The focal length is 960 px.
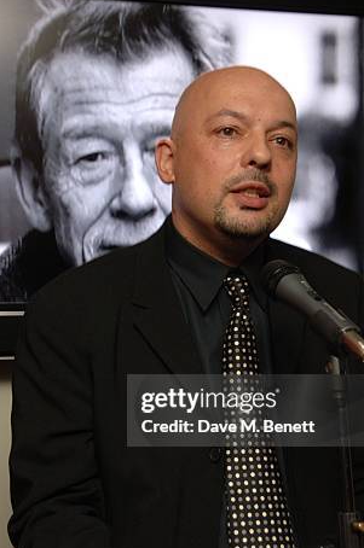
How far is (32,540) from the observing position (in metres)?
1.40

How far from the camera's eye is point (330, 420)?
154 cm

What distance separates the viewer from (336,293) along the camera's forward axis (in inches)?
65.8

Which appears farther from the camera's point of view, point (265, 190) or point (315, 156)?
point (315, 156)

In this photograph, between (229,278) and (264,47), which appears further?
(264,47)

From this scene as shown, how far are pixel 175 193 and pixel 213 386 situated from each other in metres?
0.35

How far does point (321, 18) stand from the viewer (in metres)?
2.45

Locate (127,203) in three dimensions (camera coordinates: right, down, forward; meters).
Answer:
(-0.13, -0.17, 2.35)

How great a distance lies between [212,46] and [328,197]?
48cm

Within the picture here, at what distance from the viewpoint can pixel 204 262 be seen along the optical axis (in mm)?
1598

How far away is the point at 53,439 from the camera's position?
4.79 feet

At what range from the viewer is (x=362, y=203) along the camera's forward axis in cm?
249

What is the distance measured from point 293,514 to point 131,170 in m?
1.11

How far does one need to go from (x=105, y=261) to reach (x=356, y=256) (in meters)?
1.00

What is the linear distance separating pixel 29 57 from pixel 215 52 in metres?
0.46

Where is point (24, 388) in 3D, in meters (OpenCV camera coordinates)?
(-0.25, 0.18, 1.52)

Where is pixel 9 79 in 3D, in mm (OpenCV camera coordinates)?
(-404, -457, 2244)

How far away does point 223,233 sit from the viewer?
1.52 meters

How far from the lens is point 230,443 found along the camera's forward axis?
1.47 meters

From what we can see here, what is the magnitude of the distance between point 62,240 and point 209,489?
100 centimetres
